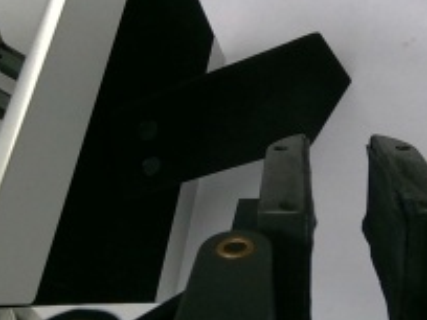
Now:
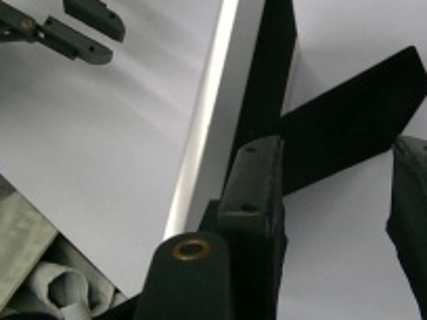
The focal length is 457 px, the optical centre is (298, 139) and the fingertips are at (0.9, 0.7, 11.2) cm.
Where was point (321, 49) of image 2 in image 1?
[243, 51]
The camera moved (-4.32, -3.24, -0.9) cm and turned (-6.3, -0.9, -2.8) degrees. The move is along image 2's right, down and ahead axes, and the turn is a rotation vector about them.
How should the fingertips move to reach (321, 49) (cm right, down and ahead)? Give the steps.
In image 1: (243, 51)
Lens distortion: small
Without the rotation = (243, 51) rotated by (6.3, 0.9, 2.8) degrees = (255, -5)
Shift in x = 255 - 321 = -66 px
Pixels from centre = 255 - 298 = -43 px
Depth = (focal length * move right - pixels from centre * move ahead) / shift = (457 * (-4.32) - (-43) * (-0.9)) / (-66) = (-1974.24 - 38.7) / (-66) = -2012.94 / (-66) = 30.5 cm
Right of the camera = (x - centre x) * depth / focal length = (321 - 298) * 30.5 / 457 = 1.5 cm
Down from the camera = (y - centre y) * depth / focal length = (49 - 139) * 30.5 / 457 = -6.0 cm
Offset = (right, down, depth) - fingertips = (1.5, -6.0, 30.5) - (0.9, 0.7, 11.2) = (0.6, -6.7, 19.3) cm
Between the fingers? no
